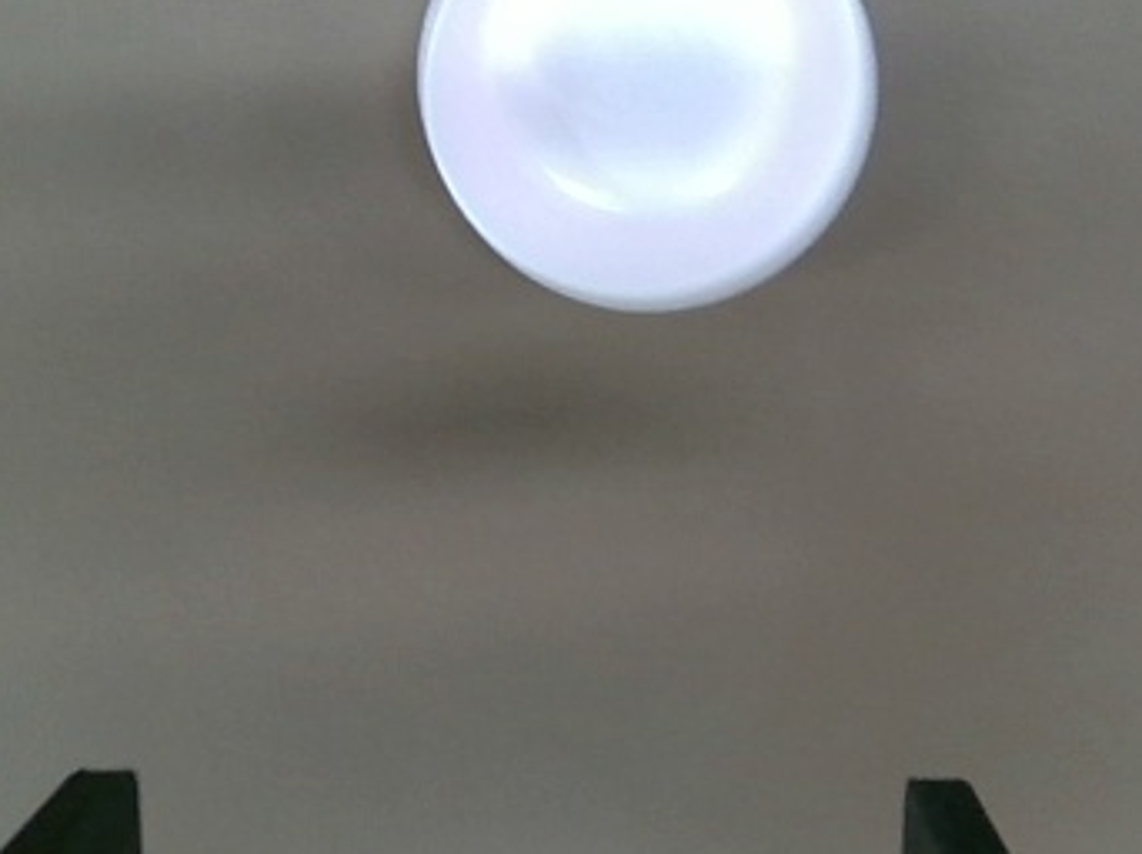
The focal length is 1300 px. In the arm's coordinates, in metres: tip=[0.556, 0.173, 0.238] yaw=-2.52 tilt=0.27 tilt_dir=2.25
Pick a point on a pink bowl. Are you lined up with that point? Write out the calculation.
Pink bowl: at (649, 85)
Going straight down, the gripper lands at: (559, 246)
Offset right in the image ≈ 0.028 m
Offset up in the image ≈ 0.045 m
Image right, in the arm's axes = (cos(yaw), sin(yaw)) = (cos(-2.52), sin(-2.52)) = (-0.813, -0.582)
Image up, in the arm's axes = (-sin(yaw), cos(yaw)) = (0.582, -0.813)
Move = offset right × image right + offset up × image up = 0.028 × (-0.813, -0.582) + 0.045 × (0.582, -0.813) = (0.003, -0.053) m
Target = tip + move = (0.556, 0.173) + (0.003, -0.053) = (0.559, 0.120) m
Length of the move = √(0.003² + (-0.053)²) = 0.053 m
Lined up (within 0.02 m)? 0.053 ≥ 0.02, so no
